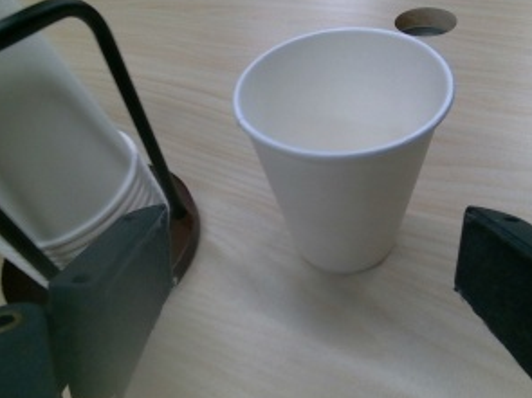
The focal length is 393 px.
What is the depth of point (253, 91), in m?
0.152
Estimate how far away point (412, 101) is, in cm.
15.9
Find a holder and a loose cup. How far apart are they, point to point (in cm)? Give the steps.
Holder: at (185, 215), depth ≈ 21.1 cm
Loose cup: at (343, 141), depth ≈ 18.5 cm
Offset across the image ≈ 8.9 cm
Depth offset = 21.1 - 18.5 = 2.6 cm
Straight-line distance = √(offset across the image² + depth offset²) = √(8.9² + 2.6²) = 9.3 cm
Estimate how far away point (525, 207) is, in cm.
19.6
